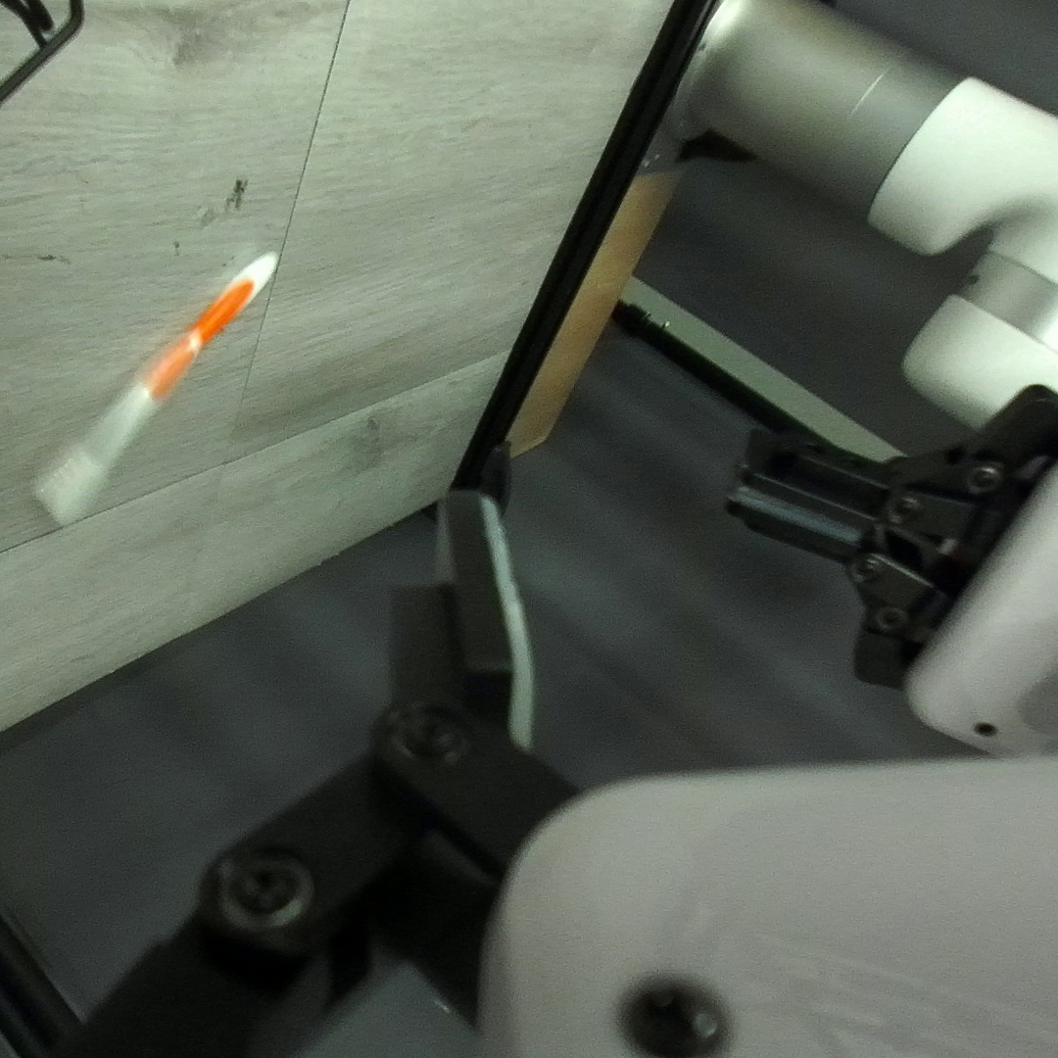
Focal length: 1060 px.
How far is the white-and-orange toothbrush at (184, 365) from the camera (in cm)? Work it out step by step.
Physical size ≈ 16.1 cm
Endpoints: (47, 511), (273, 272)
Size in pixels = sqrt((273 - 47)^2 + (511 - 272)^2) = 329 px
Distance from the camera = focal length * physical size / size in pixels = 1060 * 16.1 / 329 = 51.9 cm
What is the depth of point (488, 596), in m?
0.123
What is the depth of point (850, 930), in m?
0.071
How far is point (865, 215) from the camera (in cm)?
66.9
